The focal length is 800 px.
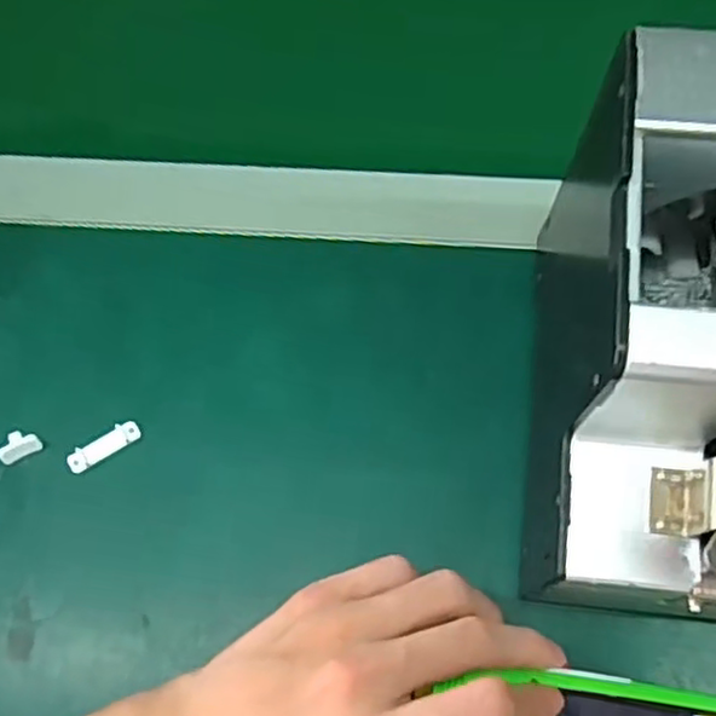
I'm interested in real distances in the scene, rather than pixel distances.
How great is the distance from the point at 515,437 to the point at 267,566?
0.439 feet

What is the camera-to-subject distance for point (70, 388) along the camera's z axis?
1.310ft

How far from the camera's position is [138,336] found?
41.6 centimetres

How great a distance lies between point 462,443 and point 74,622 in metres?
0.203

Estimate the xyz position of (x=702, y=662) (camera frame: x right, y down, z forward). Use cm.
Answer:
(15.8, 14.1, 35.5)

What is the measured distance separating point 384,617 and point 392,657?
0.019 meters

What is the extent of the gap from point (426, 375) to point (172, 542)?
14.9cm

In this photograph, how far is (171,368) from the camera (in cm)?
40.6

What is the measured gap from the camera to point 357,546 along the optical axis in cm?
37.8

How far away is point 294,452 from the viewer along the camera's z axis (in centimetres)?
39.3

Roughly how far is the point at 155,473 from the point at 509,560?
0.571 feet

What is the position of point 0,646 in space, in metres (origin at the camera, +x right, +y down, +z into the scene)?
(-0.164, 0.133, 0.344)

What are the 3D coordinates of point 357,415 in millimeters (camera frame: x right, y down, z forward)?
(-1, 32, 401)

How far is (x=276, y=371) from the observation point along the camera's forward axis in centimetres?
40.7

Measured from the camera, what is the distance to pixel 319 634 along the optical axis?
288 mm

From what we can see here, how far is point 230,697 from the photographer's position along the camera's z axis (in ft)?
0.951

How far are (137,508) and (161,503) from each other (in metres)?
0.012

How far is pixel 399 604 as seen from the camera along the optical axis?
0.963 ft
